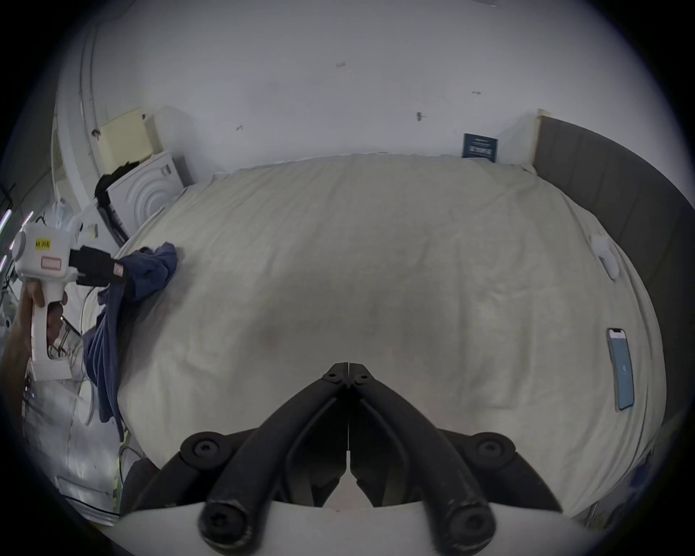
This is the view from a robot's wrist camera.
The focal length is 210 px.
**How far into the scene is point column 194, row 275, counting from the camera?
a: 343 mm
b: 174 mm**
a

**How far is point column 345, row 341 from me, looking through this camera?
a: 49 mm
b: 23 mm
c: 226 mm
d: 105 mm**
c

**what depth is point column 513, row 370 at
a: 166 mm
b: 52 mm
c: 92 mm
d: 29 mm**
a

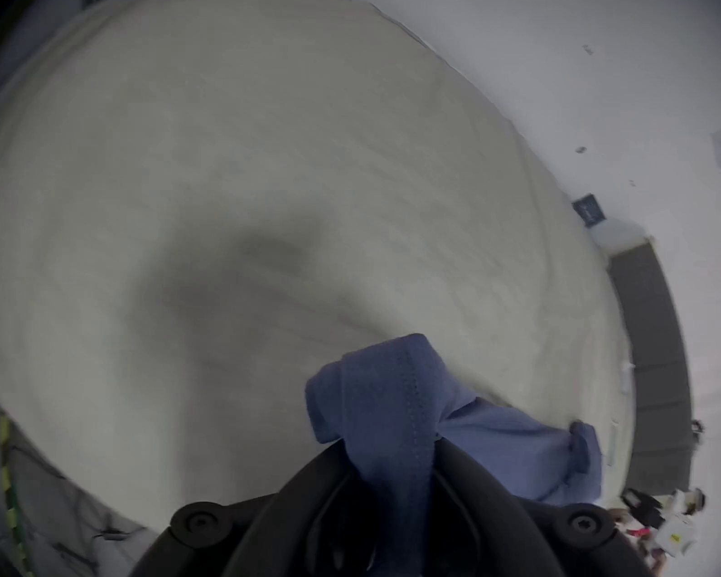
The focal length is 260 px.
**How far into the scene is point column 555, row 277, counting from the camera?
a: 640 mm
b: 397 mm**
b

**How far is point column 469, row 198 from me, looking through this camera?
a: 319 mm
b: 147 mm
c: 99 mm
d: 216 mm**
a

**what depth is point column 176, row 229 at
a: 145 mm
b: 97 mm
c: 327 mm
d: 218 mm**
a

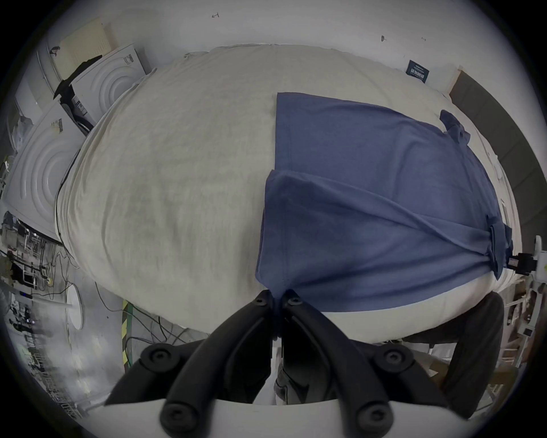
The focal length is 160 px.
**How far into the scene is point column 274, row 175, counting from the camera?
a: 965 mm
b: 547 mm
c: 310 mm
d: 176 mm**
d

**How far is point column 309, row 185 from me, looking through this camera?
a: 161 mm
b: 77 mm**
a

**what depth is point column 200, row 279 at
a: 244 mm
b: 409 mm
c: 145 mm**
c

